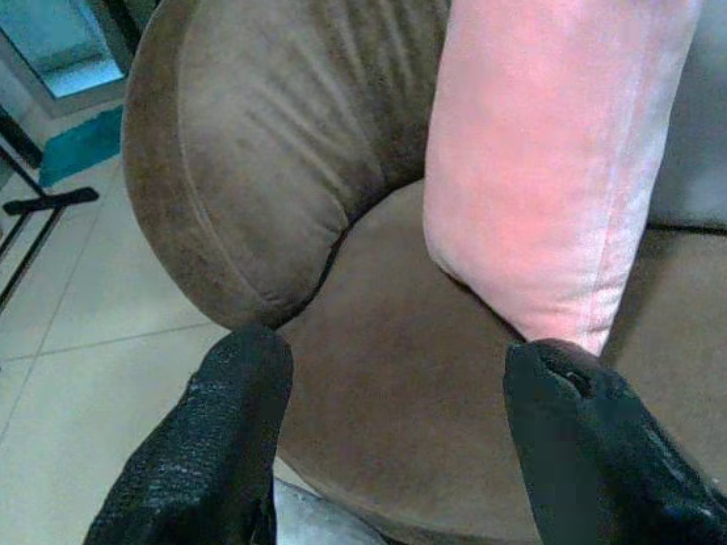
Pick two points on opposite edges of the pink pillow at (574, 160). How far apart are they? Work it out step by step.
Physical size ≈ 19.8 cm
Edge pixels: (430, 128), (654, 178)
Size in pixels = √((654 - 430)² + (178 - 128)²) = 230 px
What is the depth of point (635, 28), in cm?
34.0
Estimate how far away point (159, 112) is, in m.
0.562
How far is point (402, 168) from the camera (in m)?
0.762
